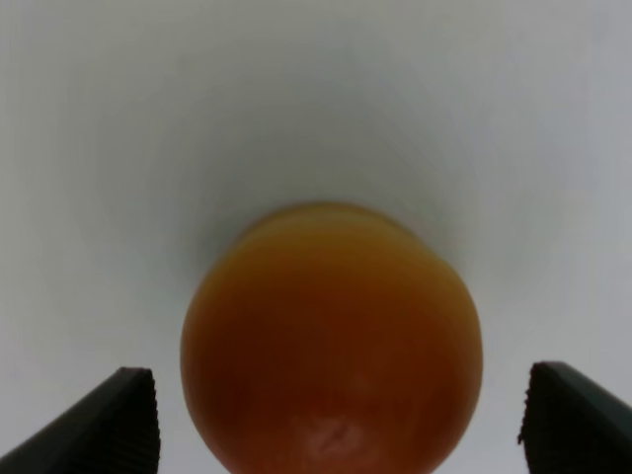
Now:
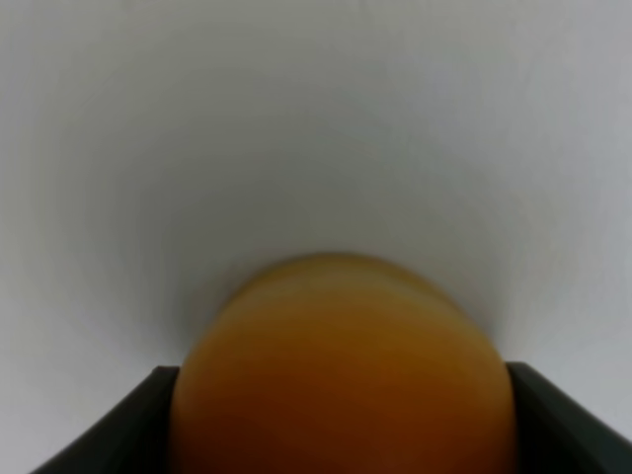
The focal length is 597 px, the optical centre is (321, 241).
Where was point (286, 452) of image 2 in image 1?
[287, 383]
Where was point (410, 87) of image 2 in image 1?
[390, 131]
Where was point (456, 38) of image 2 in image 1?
[425, 97]
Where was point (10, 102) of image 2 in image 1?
[87, 129]
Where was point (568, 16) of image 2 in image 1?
[507, 84]
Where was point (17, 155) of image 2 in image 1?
[88, 170]
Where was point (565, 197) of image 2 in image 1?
[508, 221]
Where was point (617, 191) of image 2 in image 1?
[548, 217]
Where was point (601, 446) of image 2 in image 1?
on the gripper
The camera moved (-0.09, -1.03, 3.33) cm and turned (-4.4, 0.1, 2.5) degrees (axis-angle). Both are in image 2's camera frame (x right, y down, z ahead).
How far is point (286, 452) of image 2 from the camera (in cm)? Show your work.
Match in image 1: (287, 383)
Lens distortion: small
Without the rotation = (287, 383) rotated by (4.4, -0.1, -2.5) degrees = (292, 337)
Disparity in y = 337 - 452 = -115 px
Pixels from centre = 337 - 241 = 96 px
Depth = (focal length · move down - pixels from centre · move ahead) / disparity = (597 · (-1.03) - 96 · 3.33) / (-115) = (-614.91 - 319.68) / (-115) = -934.59 / (-115) = 8.1 cm
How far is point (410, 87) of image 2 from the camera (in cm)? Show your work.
Match in image 1: (390, 131)
Lens distortion: small
Without the rotation = (390, 131) rotated by (4.4, -0.1, -2.5) degrees = (384, 80)
Disparity in x = 384 - 410 = -26 px
Pixels from centre = 384 - 321 = 63 px
Depth = (focal length · move right - pixels from centre · move ahead) / disparity = (597 · (-0.09) - 63 · 3.33) / (-26) = (-53.73 - 209.79) / (-26) = -263.52 / (-26) = 10.1 cm
